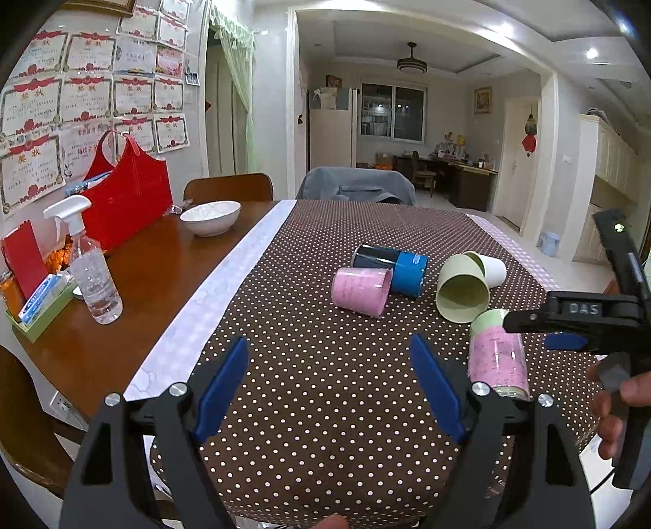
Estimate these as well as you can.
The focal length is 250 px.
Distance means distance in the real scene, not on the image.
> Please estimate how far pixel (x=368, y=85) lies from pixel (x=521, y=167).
Looks like 10.7 feet.
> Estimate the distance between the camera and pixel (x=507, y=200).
It's 10.7 feet away.
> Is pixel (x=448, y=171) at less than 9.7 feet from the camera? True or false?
False
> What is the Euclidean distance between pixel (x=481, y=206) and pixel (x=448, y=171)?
My estimate is 3.0 feet.
